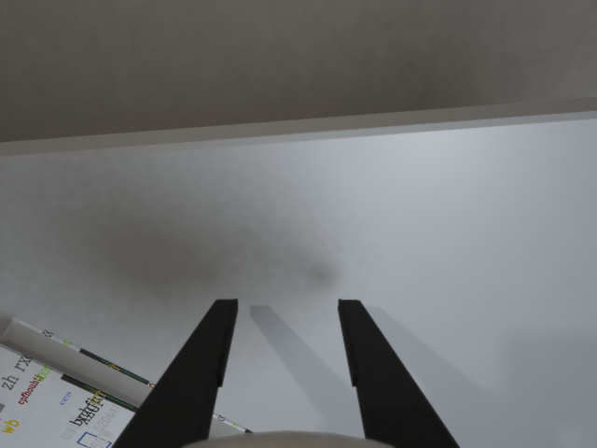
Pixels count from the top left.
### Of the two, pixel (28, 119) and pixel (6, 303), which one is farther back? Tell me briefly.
Pixel (28, 119), it's more distant.

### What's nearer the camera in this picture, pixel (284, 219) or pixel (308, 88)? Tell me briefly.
The nearer one is pixel (284, 219).

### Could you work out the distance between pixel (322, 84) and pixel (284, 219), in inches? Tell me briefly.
~27.8 in

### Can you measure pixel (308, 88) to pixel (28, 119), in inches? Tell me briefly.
Straight line: 23.4 in.

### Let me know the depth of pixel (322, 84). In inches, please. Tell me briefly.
Maybe 30.0 in.

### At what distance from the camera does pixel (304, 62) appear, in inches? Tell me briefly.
I'd say 29.2 in.

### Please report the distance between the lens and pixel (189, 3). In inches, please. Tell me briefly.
I'd say 27.2 in.

